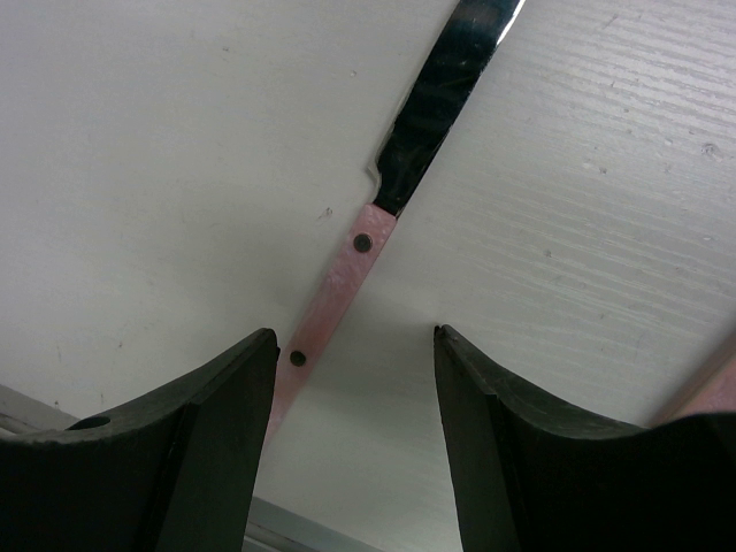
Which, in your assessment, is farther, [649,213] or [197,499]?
[649,213]

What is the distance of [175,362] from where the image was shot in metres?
0.18

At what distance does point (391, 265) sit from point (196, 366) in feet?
0.28

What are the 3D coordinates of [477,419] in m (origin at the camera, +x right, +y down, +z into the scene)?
(0.021, 0.028, 0.090)

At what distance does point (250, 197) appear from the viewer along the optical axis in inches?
6.19

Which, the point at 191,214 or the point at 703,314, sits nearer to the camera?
the point at 703,314

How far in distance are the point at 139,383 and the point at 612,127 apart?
19.1 cm

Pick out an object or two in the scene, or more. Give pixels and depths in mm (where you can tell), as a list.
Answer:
- metal rail (289, 535)
- pink-handled knife (346, 289): 155 mm

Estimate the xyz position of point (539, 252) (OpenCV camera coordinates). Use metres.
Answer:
(0.053, -0.008, 0.141)

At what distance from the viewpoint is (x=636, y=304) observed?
0.454ft

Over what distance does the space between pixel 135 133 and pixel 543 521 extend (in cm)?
17.0

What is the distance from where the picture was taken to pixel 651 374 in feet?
0.46

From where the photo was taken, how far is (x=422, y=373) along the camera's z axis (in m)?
0.16

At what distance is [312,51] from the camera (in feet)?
0.47

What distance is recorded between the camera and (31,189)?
175 mm

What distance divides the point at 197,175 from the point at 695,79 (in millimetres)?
156

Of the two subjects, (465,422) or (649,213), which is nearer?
(465,422)

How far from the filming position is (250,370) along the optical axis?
0.387 feet
